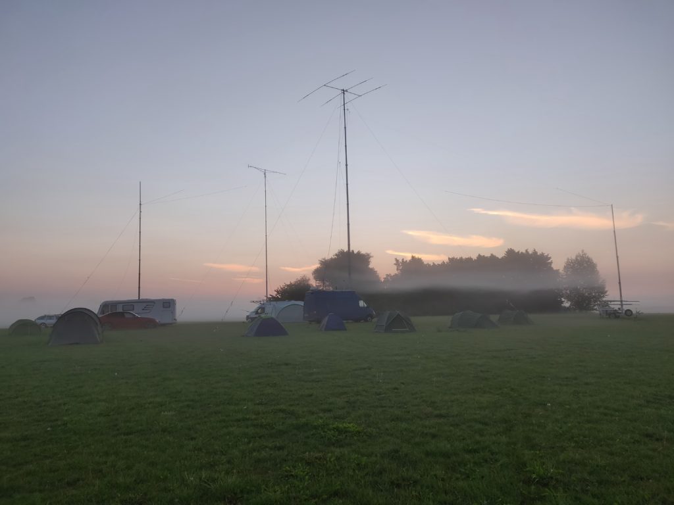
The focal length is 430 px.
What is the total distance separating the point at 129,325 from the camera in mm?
40969

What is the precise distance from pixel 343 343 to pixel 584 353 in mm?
11446

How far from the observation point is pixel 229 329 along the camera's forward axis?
3756 centimetres

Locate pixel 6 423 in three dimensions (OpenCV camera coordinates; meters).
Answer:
(-6.66, 3.45, 8.75)

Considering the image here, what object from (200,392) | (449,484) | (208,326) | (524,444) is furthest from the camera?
(208,326)

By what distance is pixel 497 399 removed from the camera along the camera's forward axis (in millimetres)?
9953

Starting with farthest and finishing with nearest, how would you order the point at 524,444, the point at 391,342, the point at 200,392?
the point at 391,342, the point at 200,392, the point at 524,444

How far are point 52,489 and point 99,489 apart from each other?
69 cm

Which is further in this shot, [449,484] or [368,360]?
[368,360]

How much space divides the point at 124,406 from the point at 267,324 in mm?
19508

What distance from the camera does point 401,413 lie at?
29.3 ft

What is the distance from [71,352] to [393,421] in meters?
19.3

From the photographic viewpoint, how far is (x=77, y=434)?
8.01m

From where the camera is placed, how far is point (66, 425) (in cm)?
854

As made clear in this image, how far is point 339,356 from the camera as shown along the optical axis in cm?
1797

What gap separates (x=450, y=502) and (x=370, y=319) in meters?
40.7

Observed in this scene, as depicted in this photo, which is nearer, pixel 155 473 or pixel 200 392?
pixel 155 473

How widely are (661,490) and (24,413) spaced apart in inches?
455

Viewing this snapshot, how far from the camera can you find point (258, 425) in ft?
27.3

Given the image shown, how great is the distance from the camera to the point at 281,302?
51.9 m

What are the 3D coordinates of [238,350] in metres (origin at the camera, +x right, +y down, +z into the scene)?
(-4.70, 4.70, 20.72)

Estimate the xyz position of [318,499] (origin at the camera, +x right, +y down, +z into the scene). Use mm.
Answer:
(-230, 3035, 5324)

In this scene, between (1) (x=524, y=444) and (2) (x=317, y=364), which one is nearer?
(1) (x=524, y=444)
